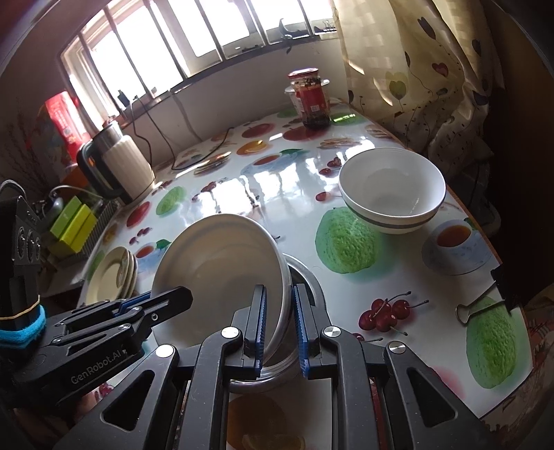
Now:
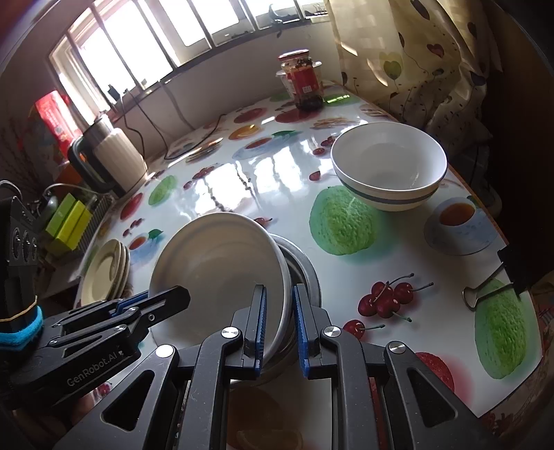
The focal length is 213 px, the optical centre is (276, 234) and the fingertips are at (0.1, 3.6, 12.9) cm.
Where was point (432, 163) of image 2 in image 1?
[432, 189]
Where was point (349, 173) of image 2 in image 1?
[354, 199]
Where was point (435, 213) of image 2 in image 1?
[433, 235]
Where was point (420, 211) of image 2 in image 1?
[419, 233]
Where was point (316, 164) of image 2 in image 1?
[322, 185]
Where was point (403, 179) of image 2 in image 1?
[404, 203]
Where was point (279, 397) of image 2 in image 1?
[284, 404]
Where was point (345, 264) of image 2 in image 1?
[348, 283]
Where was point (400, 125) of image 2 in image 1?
[403, 151]
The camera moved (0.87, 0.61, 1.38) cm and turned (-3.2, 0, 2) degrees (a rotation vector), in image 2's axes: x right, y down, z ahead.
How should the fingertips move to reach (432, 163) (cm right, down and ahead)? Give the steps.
Match in image 1: (432, 189)
Lens distortion: too large to triangulate
Estimated depth ≈ 15.2 cm
Right of the camera ≈ 14.6 cm
Down from the camera ≈ -6.7 cm
Offset = (right, down, depth) - fingertips = (14.6, -6.7, 15.2) - (0.1, 3.6, 12.9) = (14.5, -10.3, 2.3) cm
Between the fingers? no
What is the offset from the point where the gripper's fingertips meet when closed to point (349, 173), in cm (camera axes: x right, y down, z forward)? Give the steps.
Match in image 1: (354, 199)
Lens distortion: small
Without the rotation = (354, 199) rotated by (3.2, 0, -2) degrees = (353, 184)
Parallax in y = 184 - 173 = 11 px
Pixels from centre = 184 - 234 = -50 px
Depth = (focal length · move down - pixels from centre · move ahead) / parallax = (213 · 0.61 - (-50) · 1.38) / 11 = (129.93 - (-69)) / 11 = 198.93 / 11 = 18.1 cm
Right of the camera ≈ 6.6 cm
Down from the camera ≈ -5.6 cm
Offset = (right, down, depth) - fingertips = (6.6, -5.6, 18.1) - (0.1, 3.6, 12.9) = (6.5, -9.2, 5.2) cm
Between the fingers? no
